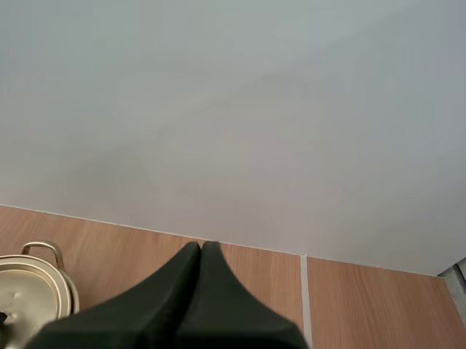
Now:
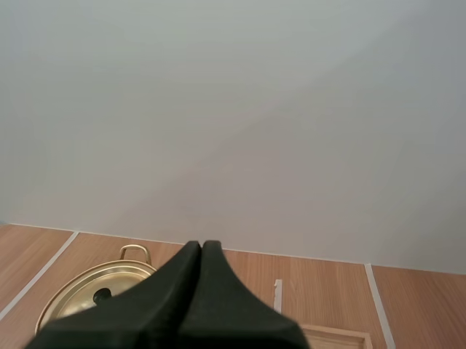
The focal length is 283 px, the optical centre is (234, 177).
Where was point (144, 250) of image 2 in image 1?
[53, 248]
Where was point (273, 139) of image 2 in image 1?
[210, 135]
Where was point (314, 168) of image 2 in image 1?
[258, 170]
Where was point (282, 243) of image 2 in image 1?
[219, 231]
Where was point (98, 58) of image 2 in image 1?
out of view
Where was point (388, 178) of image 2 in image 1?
[336, 188]
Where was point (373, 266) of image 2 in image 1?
[309, 258]
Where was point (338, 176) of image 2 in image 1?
[283, 180]
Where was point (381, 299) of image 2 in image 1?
[308, 295]
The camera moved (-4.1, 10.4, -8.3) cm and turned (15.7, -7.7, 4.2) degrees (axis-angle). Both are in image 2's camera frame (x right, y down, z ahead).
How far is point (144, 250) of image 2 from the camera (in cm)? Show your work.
In image 1: (53, 248)
Lens distortion: small
Corrected for the turn = (53, 248) rotated by (-15.7, 7.7, -4.2) degrees = (94, 343)
Shift in y = 343 - 250 = 93 px
Pixels from centre = 343 - 177 = 166 px
Depth = (focal length * move down - pixels from centre * move ahead) / shift = (283 * 10.4 - 166 * (-8.3)) / 93 = (2943.2 - (-1377.8)) / 93 = 4321 / 93 = 46.5 cm
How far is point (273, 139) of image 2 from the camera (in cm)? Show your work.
In image 1: (210, 135)
Lens distortion: small
Corrected for the turn = (210, 135) rotated by (-15.7, 7.7, -4.2) degrees = (248, 214)
Shift in y = 214 - 139 = 75 px
Pixels from centre = 214 - 177 = 37 px
Depth = (focal length * move down - pixels from centre * move ahead) / shift = (283 * 10.4 - 37 * (-8.3)) / 75 = (2943.2 - (-307.1)) / 75 = 3250.3 / 75 = 43.3 cm
